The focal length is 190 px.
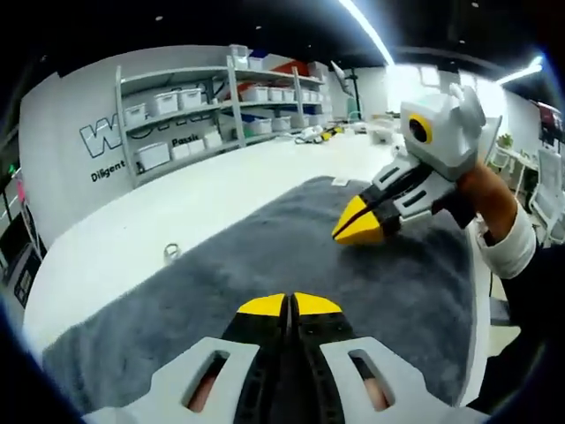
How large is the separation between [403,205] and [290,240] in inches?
4.95

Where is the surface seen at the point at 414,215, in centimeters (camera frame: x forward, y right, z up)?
(13.2, 11.0, -0.3)

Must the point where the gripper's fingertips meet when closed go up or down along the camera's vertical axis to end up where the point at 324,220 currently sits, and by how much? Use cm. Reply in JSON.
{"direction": "up", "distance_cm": 3.9}

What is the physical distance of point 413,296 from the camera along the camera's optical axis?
0.11m

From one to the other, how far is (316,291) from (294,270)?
33 millimetres

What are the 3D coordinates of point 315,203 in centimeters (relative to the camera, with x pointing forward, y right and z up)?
(26.6, 4.3, 1.1)

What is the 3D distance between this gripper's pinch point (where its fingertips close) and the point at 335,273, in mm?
58

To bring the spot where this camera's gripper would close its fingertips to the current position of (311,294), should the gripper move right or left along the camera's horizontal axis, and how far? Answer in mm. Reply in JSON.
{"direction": "right", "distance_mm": 24}

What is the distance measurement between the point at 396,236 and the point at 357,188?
0.12m

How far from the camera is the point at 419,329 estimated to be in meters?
0.09

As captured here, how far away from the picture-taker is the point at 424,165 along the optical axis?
0.14 metres

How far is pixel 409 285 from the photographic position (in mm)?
124

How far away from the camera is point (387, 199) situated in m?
0.16

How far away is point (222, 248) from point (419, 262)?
8.66 inches

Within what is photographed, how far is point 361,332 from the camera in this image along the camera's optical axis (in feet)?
0.34

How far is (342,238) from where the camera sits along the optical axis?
0.17 meters

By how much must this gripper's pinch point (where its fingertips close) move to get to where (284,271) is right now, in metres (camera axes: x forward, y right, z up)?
(0.047, 0.001, -0.007)

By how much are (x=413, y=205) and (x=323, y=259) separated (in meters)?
0.10

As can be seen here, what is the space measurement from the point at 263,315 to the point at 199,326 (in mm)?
91

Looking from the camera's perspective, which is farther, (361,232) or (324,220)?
(324,220)

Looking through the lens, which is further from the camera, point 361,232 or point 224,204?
point 224,204

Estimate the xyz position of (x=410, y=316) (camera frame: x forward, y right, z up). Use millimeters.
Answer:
(101, 94, -79)

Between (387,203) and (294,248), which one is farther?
(294,248)

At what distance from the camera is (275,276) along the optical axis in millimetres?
169

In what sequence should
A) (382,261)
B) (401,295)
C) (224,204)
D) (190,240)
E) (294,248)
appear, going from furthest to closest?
1. (224,204)
2. (190,240)
3. (294,248)
4. (382,261)
5. (401,295)

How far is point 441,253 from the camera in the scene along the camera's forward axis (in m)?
0.14

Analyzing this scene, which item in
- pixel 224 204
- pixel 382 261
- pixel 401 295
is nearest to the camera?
pixel 401 295
